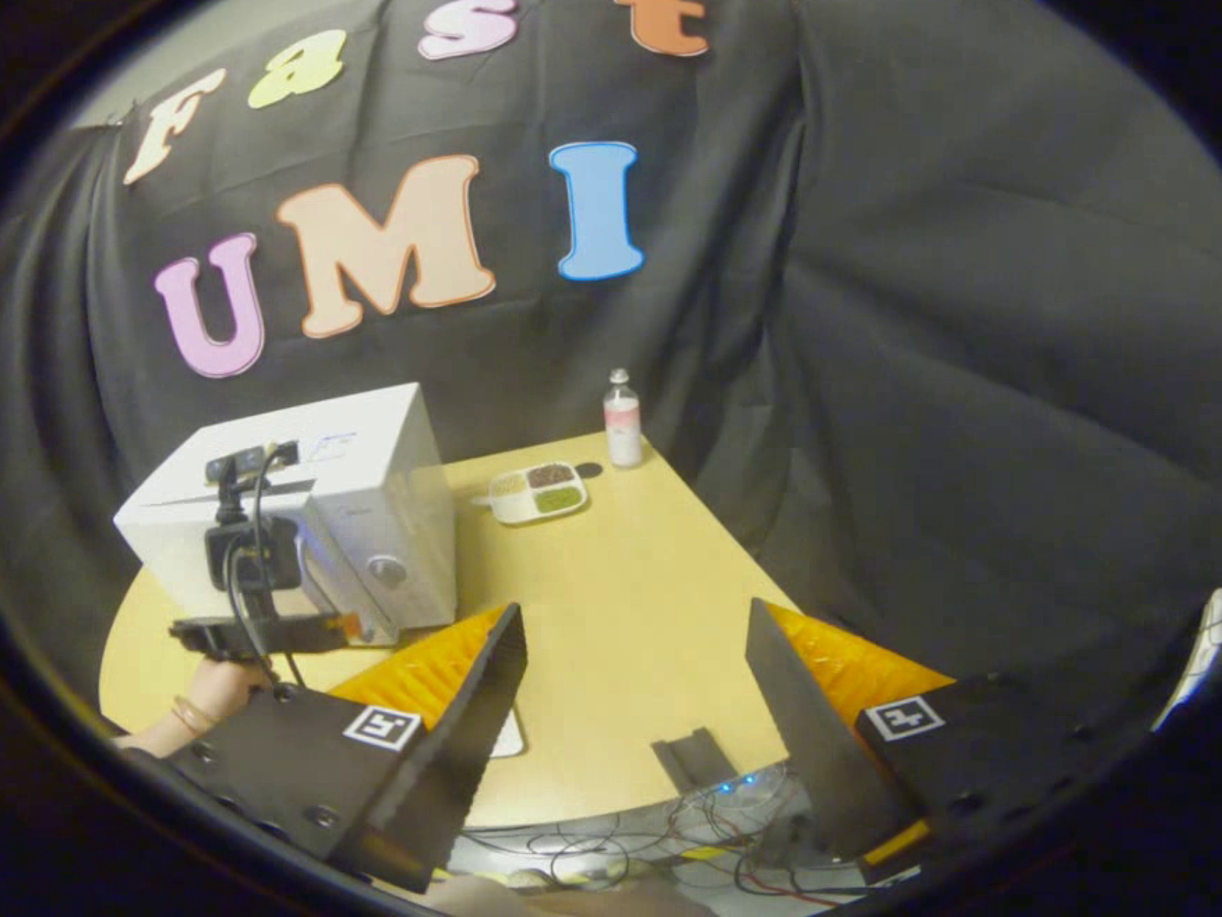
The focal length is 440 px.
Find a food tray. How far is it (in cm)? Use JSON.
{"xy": [540, 493], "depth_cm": 72.1}
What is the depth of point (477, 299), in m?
0.707
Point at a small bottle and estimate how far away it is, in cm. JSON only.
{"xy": [621, 402], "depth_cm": 72.8}
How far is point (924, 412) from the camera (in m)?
0.586
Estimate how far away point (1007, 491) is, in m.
0.447
